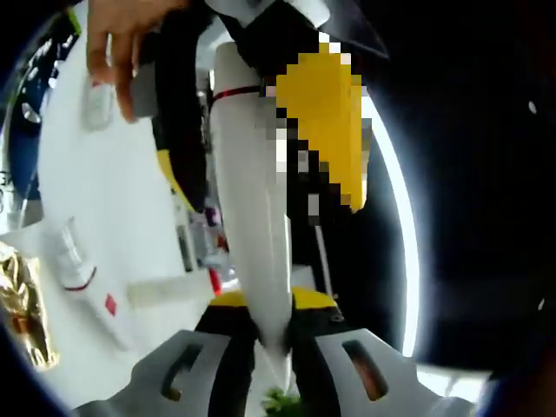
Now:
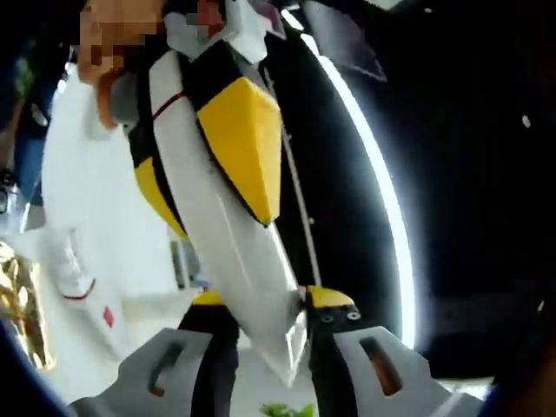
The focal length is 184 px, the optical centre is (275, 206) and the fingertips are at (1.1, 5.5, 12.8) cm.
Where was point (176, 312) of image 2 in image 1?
[182, 295]
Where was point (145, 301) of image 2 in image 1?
[150, 286]
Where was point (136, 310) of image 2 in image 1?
[141, 296]
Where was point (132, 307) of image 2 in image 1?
[136, 293]
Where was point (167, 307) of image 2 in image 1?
[173, 290]
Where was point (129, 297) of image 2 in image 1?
[134, 283]
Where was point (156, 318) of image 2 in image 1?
[162, 303]
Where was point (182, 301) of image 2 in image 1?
[189, 283]
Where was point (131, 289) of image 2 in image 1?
[136, 275]
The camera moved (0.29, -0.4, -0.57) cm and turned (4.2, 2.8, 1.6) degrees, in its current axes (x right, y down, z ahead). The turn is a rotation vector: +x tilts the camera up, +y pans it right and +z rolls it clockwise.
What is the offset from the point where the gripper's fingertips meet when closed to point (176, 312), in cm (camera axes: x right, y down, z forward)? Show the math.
In image 1: (182, 295)
Lens distortion: too large to triangulate
Depth by eye ~ 17.9 cm
Right of the camera ~ -12.4 cm
Down from the camera ~ 13.3 cm
Offset = (right, down, depth) - fingertips = (-12.4, 13.3, 17.9) - (1.1, 5.5, 12.8) = (-13.5, 7.8, 5.1) cm
Would closing now pinch that exact spot? no
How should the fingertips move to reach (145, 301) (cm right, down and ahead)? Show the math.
In image 1: (150, 286)
Lens distortion: too large to triangulate
Depth by eye ~ 16.8 cm
Right of the camera ~ -16.6 cm
Down from the camera ~ 12.0 cm
Offset = (right, down, depth) - fingertips = (-16.6, 12.0, 16.8) - (1.1, 5.5, 12.8) = (-17.7, 6.5, 4.0) cm
Would closing now pinch that exact spot? no
